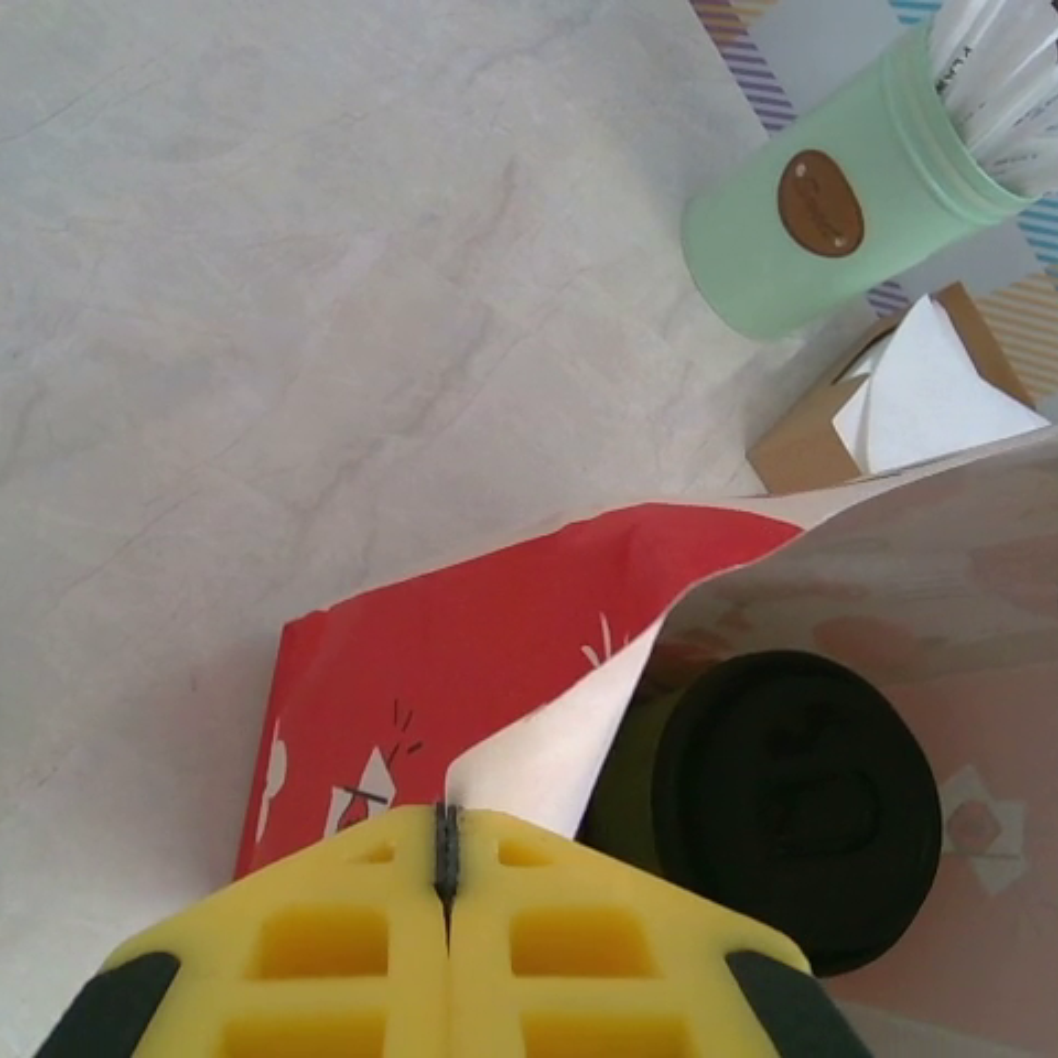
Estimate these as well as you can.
camera to the mint cup at (x=869, y=186) distance pls 16.8 inches
Looking at the picture, what's the actual width of the mint cup at (x=869, y=186)? 3.8 inches
Report the longest visible dimension of the mint cup at (x=869, y=186). 5.9 inches
